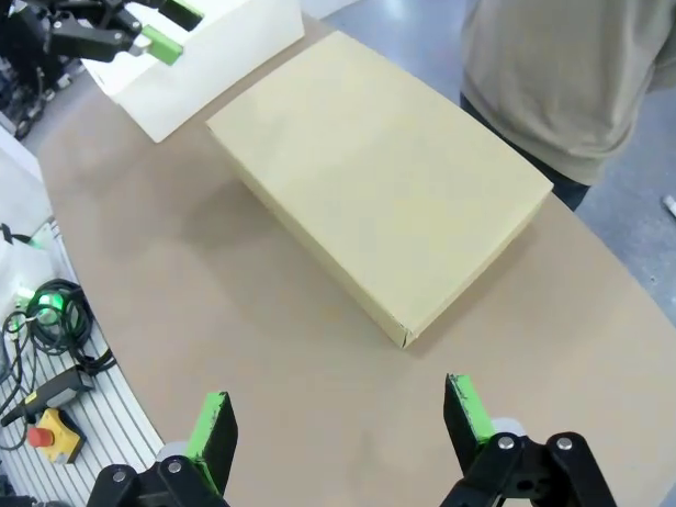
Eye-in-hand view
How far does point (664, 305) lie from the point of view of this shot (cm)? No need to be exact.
121cm.
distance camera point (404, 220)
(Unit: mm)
370mm.
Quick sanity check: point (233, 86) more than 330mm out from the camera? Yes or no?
Yes.
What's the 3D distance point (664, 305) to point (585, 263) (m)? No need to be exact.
1.26m.
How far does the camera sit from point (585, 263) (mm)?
449mm.
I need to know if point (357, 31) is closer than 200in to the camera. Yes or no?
Yes.
